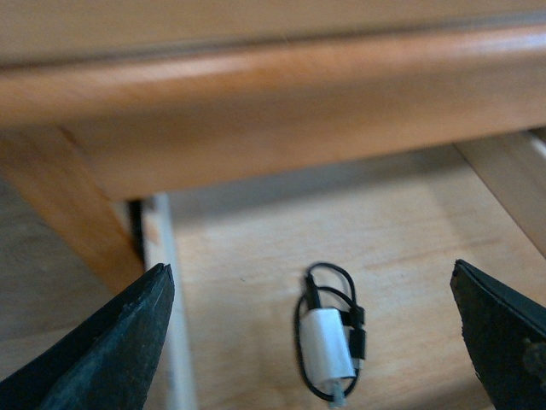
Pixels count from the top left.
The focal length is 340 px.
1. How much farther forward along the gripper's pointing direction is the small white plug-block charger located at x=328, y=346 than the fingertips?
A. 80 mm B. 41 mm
A.
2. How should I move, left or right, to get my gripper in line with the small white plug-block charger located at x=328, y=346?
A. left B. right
B.
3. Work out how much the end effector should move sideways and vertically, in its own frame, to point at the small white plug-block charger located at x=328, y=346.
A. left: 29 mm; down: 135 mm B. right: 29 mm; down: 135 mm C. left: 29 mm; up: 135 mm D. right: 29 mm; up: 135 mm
B.
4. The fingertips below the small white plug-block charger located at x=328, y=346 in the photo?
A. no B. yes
A.
